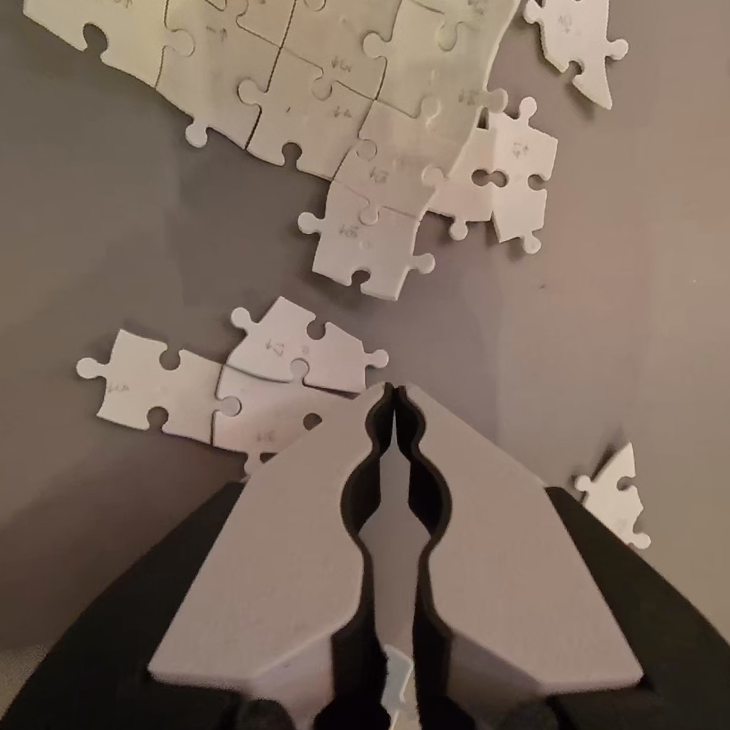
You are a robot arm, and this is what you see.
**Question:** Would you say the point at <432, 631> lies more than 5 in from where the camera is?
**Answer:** No

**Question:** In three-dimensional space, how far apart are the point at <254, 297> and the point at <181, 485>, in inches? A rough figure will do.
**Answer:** About 2 in

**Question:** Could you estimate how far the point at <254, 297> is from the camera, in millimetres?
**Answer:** About 157 mm

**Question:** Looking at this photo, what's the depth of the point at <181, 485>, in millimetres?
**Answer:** About 150 mm

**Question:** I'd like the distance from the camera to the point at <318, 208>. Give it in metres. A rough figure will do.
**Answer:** About 0.16 m

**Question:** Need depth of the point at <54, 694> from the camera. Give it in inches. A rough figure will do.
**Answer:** About 2 in

